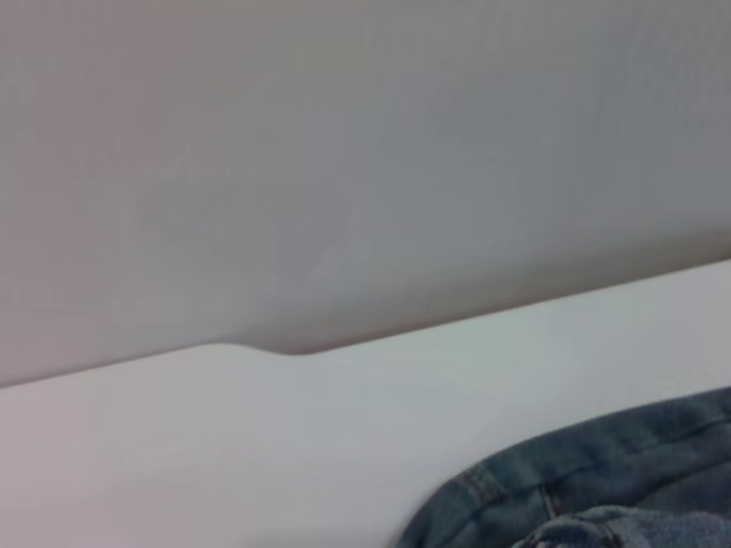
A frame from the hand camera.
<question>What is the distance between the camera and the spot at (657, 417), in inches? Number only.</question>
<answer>14.6</answer>
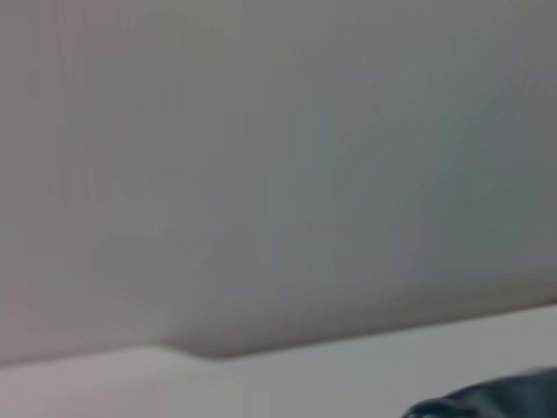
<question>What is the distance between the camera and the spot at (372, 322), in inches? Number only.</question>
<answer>17.4</answer>
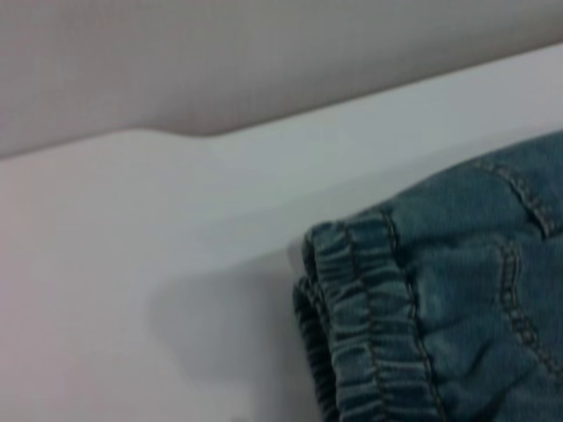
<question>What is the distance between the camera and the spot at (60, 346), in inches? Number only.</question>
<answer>10.3</answer>
